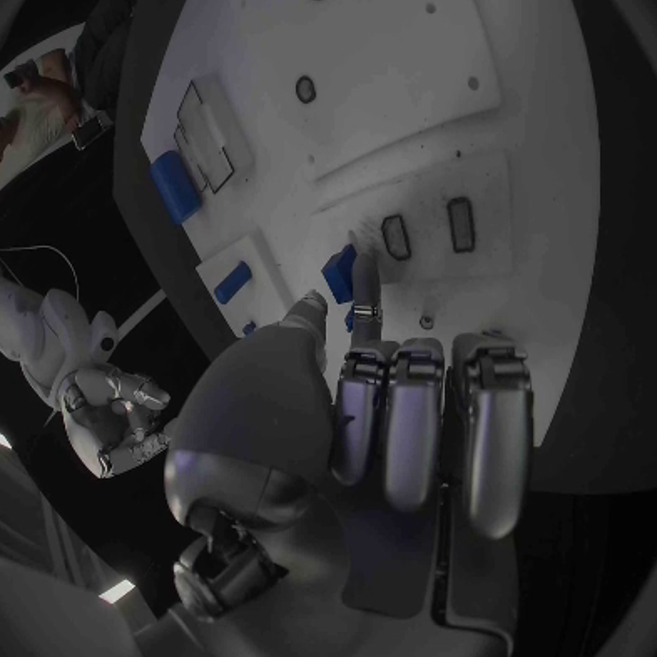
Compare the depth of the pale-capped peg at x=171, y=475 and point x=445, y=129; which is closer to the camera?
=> I don't see the pale-capped peg anywhere in the frame.
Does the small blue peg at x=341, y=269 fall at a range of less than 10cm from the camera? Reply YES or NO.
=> NO.
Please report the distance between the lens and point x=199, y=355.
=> About 106.2cm.
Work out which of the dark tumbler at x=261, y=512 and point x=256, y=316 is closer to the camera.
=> I'd need a view that shows the dark tumbler, and this one doesn't.
